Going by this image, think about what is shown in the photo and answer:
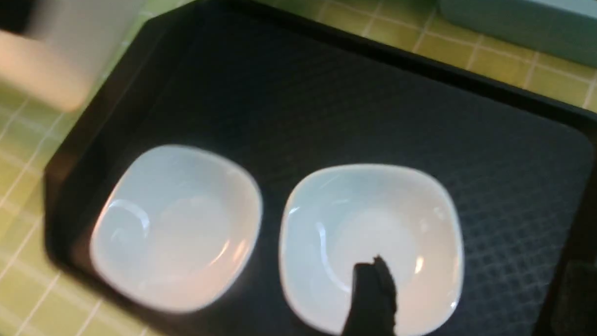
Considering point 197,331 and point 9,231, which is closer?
point 197,331

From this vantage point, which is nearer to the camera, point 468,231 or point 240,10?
point 468,231

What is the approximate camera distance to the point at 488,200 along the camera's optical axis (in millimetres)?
339

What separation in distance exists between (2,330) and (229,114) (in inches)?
10.68

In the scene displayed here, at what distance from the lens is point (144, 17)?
1.551 feet

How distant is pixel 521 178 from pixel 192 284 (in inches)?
10.53

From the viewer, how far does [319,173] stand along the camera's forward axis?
331 mm

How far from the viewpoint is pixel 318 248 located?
33.9 cm

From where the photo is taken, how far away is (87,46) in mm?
416

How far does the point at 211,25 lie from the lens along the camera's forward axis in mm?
454

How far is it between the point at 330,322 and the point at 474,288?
10.6cm

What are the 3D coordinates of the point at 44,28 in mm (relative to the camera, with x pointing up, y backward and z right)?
(110, -361, -201)

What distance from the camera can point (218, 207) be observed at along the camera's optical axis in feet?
1.21

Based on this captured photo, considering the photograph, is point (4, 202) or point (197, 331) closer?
point (197, 331)

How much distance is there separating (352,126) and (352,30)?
0.10 m

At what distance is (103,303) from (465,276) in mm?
291

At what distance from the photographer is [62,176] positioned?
15.31 inches

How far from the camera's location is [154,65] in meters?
0.42

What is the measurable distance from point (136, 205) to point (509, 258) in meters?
0.29

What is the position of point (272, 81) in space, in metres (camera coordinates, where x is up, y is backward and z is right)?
(0.080, -0.417, -0.024)

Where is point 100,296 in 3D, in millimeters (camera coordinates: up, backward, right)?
(-108, -377, -166)
